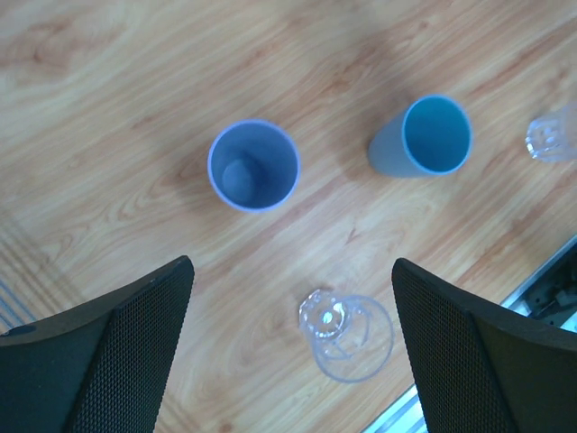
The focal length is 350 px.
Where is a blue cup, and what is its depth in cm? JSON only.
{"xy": [427, 142], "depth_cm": 40.3}
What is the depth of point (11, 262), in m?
0.345
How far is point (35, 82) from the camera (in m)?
0.352
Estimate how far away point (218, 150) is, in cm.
31.4
